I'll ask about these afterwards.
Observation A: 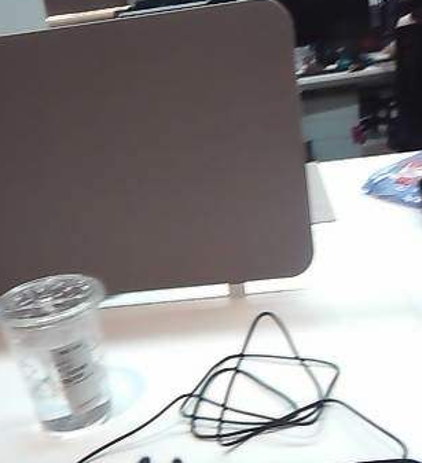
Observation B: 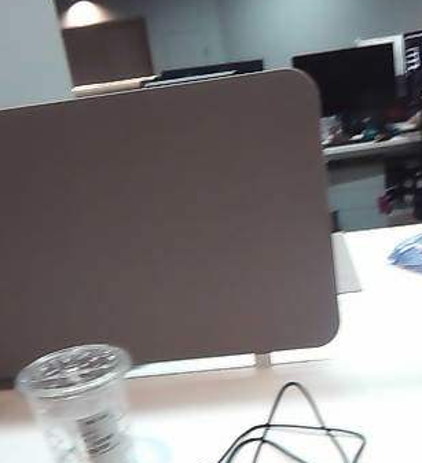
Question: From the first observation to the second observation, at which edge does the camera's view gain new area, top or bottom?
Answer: top

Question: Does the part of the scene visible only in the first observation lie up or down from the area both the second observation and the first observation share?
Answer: down

